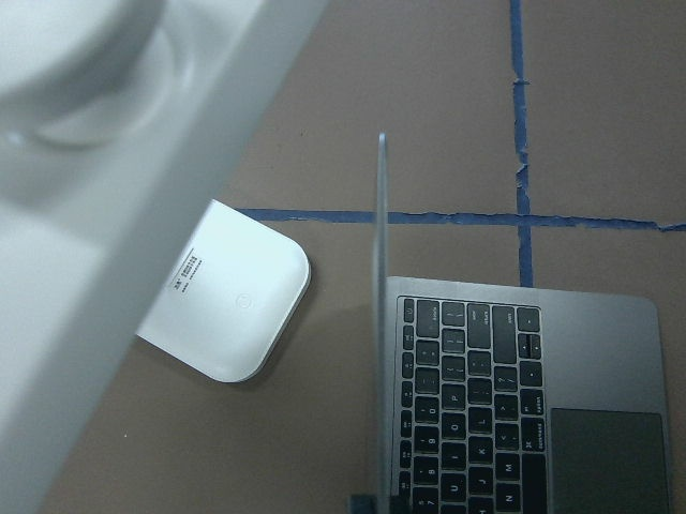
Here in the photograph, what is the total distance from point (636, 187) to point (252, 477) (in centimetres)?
37.4

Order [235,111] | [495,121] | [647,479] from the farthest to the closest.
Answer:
1. [495,121]
2. [647,479]
3. [235,111]

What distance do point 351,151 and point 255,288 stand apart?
5.62 inches

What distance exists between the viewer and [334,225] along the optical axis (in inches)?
16.13

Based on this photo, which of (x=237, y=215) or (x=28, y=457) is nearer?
(x=28, y=457)

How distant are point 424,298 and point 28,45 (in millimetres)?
299

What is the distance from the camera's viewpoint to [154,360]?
391 mm

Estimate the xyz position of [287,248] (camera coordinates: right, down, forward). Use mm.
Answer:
(-44, -9, 390)

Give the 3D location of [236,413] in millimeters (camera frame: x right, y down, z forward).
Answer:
(-81, 116, 377)

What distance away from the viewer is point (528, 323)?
377 millimetres

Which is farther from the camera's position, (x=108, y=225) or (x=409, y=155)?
(x=409, y=155)

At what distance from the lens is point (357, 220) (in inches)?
16.13

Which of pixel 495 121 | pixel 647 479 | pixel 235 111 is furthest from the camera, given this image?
pixel 495 121

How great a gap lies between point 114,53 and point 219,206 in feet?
0.851

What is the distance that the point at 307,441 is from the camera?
1.210ft

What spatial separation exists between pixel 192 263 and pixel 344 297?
121mm

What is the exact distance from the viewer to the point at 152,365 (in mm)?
390

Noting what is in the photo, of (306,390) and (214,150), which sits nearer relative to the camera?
(214,150)

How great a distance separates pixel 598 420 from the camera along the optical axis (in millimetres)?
358

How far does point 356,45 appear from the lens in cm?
45.0

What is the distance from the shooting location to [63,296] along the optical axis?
11.5 centimetres

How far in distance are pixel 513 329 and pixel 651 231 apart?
0.136m

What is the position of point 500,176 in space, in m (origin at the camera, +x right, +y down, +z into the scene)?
(0.129, -0.069, 0.411)
